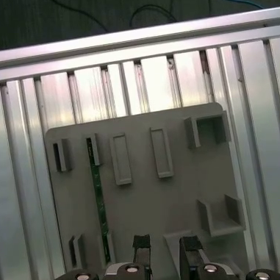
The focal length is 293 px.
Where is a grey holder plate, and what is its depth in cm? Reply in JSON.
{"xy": [207, 141], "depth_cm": 33.8}
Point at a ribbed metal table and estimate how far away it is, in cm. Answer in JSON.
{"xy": [2, 178], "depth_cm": 33.4}
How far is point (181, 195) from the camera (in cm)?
33.4
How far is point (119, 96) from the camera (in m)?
0.34
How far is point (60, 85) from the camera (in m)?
0.34
